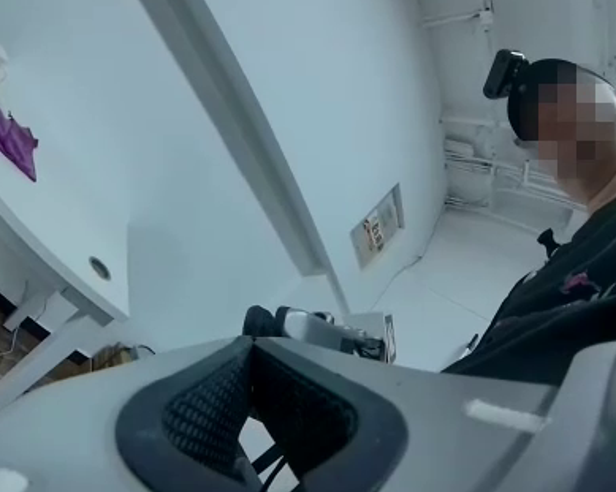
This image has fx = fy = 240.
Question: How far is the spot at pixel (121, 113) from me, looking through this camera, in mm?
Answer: 599 mm from the camera.

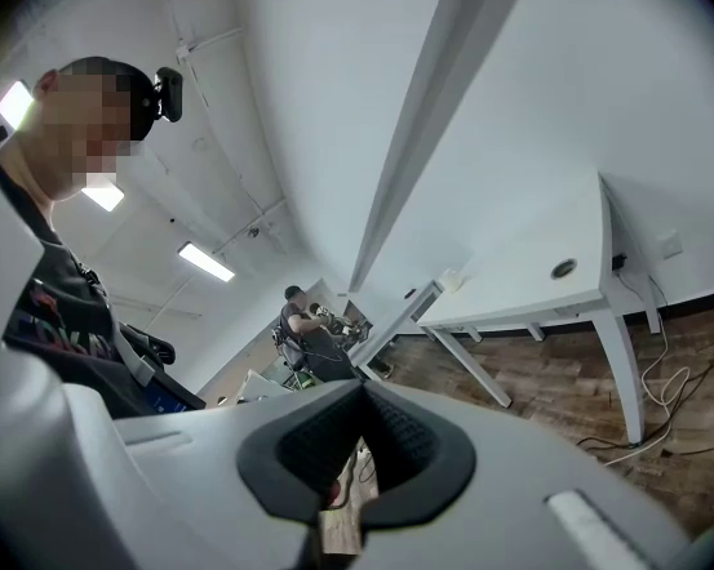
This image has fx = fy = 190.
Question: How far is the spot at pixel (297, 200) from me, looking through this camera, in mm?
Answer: 2394 mm from the camera.

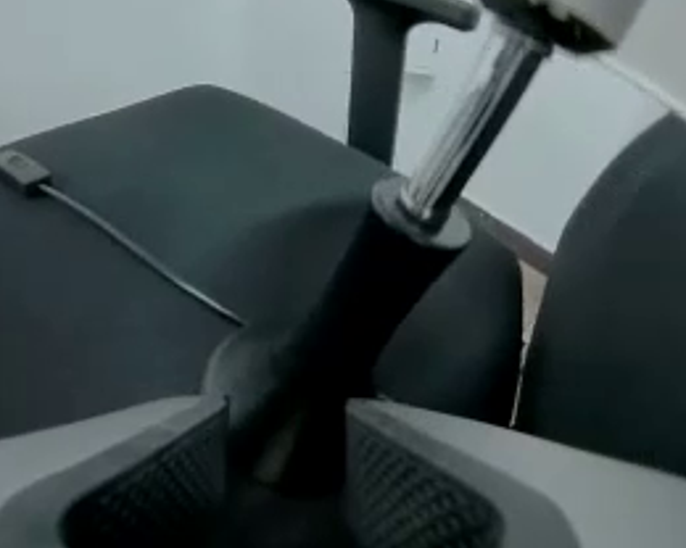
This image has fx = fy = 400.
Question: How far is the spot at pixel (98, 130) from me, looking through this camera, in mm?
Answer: 320 mm from the camera.

